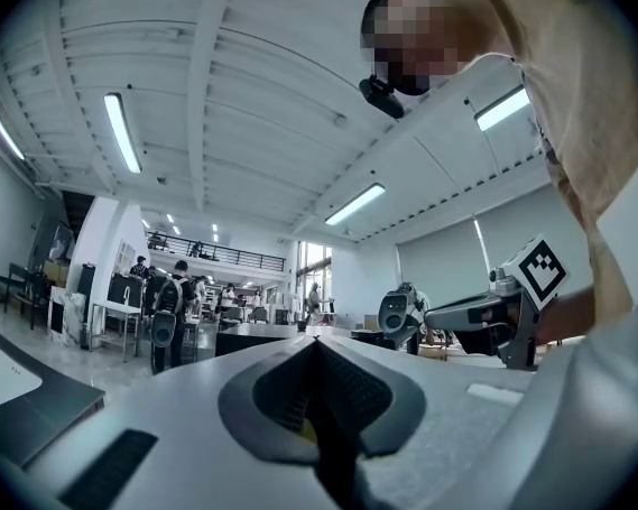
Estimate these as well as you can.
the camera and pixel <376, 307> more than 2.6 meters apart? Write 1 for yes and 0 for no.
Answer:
1
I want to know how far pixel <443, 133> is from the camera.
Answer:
about 1.44 meters
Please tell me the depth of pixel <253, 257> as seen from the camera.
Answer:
about 4.78 meters
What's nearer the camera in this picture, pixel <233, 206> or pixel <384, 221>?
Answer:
pixel <233, 206>
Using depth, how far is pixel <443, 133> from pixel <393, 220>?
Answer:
about 2.09 meters
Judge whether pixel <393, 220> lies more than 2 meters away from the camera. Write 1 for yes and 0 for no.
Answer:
1
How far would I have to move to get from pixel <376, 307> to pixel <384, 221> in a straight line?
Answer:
about 2.06 meters
